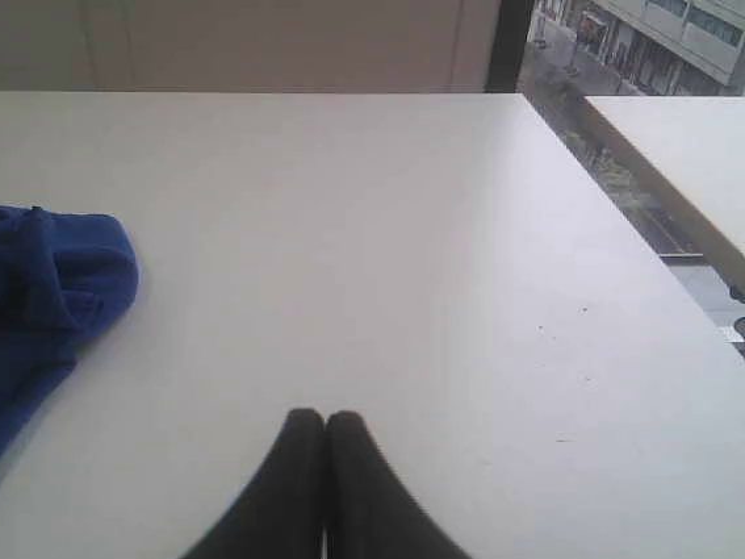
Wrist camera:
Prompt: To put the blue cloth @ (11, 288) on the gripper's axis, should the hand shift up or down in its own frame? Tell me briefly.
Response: The gripper should go down.

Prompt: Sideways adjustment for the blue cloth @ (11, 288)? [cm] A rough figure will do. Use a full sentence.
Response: Compared with the fingertips, the blue cloth @ (11, 288) sits off to the side by 17 cm to the left.

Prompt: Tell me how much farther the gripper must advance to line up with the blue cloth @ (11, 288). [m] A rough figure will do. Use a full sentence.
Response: The forward distance from the fingertips along the gripper's axis to the blue cloth @ (11, 288) is 0.24 m.

